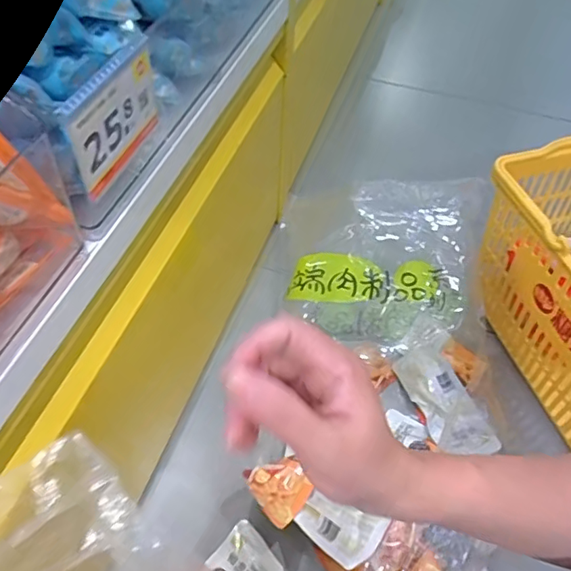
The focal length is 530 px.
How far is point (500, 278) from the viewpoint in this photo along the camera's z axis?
28.36 inches

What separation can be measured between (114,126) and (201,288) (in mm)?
453

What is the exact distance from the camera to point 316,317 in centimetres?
77.1

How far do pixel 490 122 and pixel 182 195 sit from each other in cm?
95.7

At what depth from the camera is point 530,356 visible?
2.341 feet

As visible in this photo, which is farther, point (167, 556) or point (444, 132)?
point (444, 132)

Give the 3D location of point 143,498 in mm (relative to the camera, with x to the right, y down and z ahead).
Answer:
(-168, 253, 624)

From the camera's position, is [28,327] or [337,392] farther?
[28,327]

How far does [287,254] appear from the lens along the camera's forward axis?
0.827m

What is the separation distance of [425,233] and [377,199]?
0.082 meters

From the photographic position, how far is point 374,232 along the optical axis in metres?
0.728

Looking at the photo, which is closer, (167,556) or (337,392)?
(337,392)

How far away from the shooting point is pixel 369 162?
146.6 centimetres

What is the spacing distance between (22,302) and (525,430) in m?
0.630

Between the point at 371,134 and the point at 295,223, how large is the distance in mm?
672

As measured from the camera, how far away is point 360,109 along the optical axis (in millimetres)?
1319

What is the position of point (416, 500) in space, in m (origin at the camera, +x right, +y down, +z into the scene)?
(0.069, 0.114, 0.279)

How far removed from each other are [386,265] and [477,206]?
0.148 m

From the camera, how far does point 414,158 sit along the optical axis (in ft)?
4.577

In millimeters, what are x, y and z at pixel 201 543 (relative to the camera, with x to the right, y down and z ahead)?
(-95, 291, 593)

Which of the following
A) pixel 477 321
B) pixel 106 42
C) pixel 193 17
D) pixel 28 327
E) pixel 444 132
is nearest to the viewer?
pixel 28 327

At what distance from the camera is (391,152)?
4.620 feet

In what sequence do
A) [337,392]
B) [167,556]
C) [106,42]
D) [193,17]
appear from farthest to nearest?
[167,556]
[193,17]
[106,42]
[337,392]
